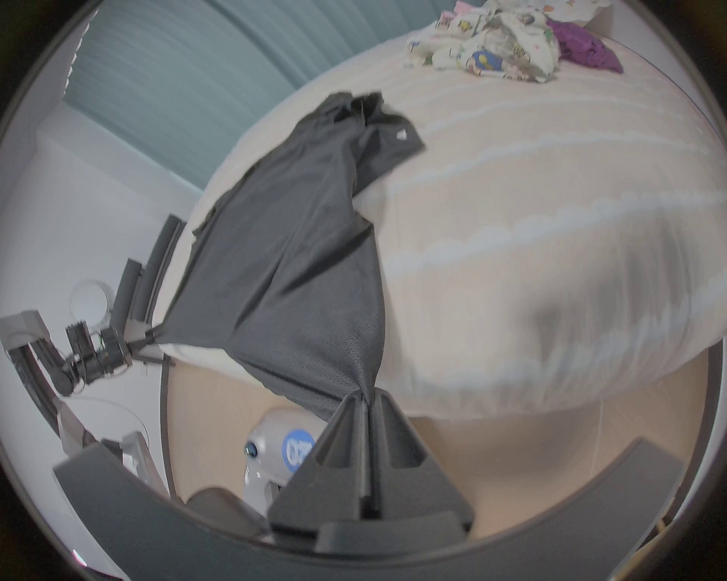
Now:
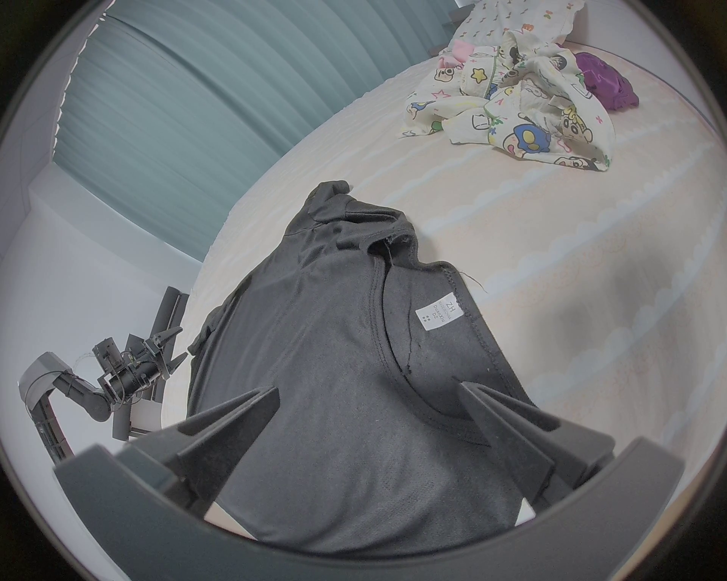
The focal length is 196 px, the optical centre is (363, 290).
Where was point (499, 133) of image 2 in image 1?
[463, 57]
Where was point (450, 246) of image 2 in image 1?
[409, 112]
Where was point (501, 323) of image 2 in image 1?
[430, 139]
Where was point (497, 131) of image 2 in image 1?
[462, 56]
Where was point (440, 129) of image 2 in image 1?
[431, 62]
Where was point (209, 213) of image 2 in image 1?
[217, 142]
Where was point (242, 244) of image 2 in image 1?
[252, 151]
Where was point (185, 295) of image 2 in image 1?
[185, 223]
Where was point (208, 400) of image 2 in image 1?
[203, 263]
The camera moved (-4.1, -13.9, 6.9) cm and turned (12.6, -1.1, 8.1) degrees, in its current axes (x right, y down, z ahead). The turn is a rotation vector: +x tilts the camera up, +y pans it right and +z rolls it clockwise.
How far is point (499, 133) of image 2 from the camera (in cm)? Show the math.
In image 1: (463, 57)
Lens distortion: too large to triangulate
Depth by eye ≈ 14.0 cm
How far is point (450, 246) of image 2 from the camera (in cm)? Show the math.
In image 1: (409, 112)
Lens distortion: too large to triangulate
Depth by eye ≈ 15.7 cm
